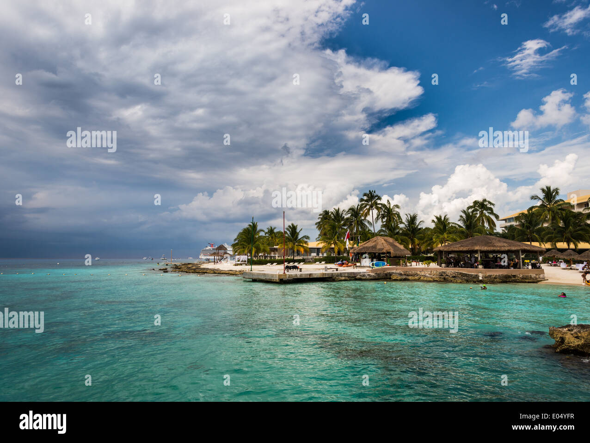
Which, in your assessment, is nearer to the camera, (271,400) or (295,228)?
(271,400)

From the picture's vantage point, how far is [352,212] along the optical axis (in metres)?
65.5

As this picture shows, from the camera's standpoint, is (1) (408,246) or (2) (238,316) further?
(1) (408,246)

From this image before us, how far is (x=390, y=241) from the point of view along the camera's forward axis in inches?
1842

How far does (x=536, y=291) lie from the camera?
26363mm

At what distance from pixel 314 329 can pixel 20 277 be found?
64898 mm

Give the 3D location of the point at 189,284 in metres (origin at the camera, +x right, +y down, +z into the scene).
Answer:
(-13.24, 7.93, 39.83)

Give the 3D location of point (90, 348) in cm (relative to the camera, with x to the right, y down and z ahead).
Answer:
(-805, 500, 1249)

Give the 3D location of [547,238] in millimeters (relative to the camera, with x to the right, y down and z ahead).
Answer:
(46434, 3091, 57851)

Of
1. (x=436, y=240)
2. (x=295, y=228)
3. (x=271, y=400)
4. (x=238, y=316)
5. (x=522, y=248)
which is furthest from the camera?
(x=295, y=228)

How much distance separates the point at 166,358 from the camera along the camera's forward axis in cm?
1102

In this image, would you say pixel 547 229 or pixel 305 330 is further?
pixel 547 229

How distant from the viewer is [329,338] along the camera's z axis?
522 inches

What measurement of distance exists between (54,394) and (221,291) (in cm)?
2285

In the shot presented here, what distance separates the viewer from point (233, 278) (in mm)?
46894

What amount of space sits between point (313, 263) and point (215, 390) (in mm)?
55640

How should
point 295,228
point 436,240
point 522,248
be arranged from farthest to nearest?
point 295,228 → point 436,240 → point 522,248

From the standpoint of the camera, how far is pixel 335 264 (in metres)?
59.5

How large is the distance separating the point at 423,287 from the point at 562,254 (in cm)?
2641

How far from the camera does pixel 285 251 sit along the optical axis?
3017 inches

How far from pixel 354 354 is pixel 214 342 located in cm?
570

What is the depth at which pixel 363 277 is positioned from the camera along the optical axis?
129 ft

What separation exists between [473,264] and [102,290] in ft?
140
